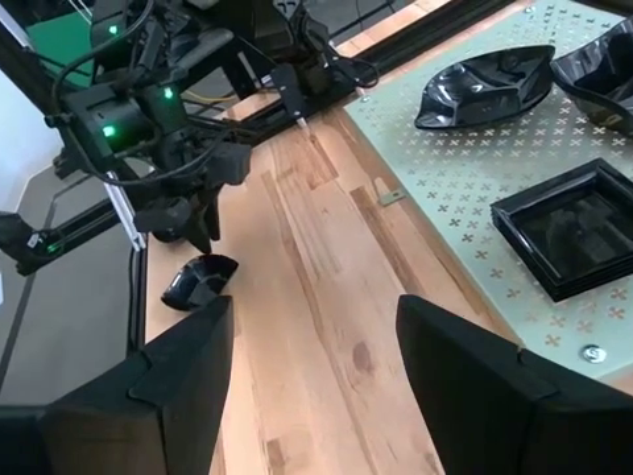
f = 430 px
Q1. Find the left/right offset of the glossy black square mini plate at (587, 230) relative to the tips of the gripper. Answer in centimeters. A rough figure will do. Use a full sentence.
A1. The side offset from the fingertips to the glossy black square mini plate at (587, 230) works out to 15 centimeters right.

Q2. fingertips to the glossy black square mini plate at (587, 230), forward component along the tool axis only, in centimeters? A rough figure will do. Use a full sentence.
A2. For the fingertips to be even with the glossy black square mini plate at (587, 230), the arm must advance 11 centimeters.

